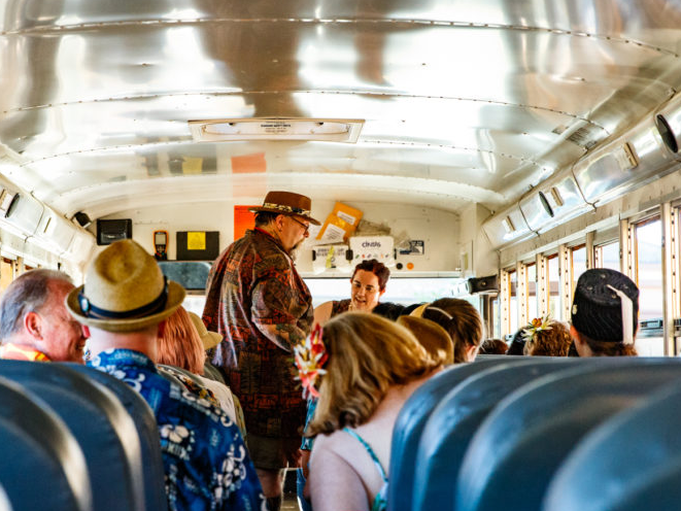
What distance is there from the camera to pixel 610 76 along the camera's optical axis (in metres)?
5.95

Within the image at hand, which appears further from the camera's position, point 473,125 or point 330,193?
point 330,193

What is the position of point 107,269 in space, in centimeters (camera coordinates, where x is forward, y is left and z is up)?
(241, 56, -3)

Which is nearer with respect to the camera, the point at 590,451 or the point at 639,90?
the point at 590,451

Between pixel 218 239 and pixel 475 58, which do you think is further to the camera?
pixel 218 239

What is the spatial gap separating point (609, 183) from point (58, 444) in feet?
23.1

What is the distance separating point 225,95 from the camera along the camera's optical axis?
21.3ft

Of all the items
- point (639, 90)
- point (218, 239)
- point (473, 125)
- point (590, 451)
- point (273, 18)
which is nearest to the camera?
point (590, 451)

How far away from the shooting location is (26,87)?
236 inches

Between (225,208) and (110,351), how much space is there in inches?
361

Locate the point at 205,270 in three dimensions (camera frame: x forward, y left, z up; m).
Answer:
(11.59, 1.56, -0.17)

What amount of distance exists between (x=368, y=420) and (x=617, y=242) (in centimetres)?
598

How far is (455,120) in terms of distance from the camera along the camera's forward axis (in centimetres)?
735

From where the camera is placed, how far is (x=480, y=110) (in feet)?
23.0

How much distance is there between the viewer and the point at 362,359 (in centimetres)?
259

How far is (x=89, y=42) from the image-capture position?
5.22m

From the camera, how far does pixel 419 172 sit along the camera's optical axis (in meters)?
9.79

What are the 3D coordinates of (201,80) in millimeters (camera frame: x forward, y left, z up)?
(6105, 847, 1064)

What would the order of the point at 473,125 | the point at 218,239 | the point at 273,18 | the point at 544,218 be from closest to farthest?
1. the point at 273,18
2. the point at 473,125
3. the point at 544,218
4. the point at 218,239

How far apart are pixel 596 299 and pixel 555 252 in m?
6.18

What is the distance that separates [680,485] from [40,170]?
27.8 ft

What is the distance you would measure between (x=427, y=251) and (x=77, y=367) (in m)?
10.6

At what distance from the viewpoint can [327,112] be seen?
7.13 meters
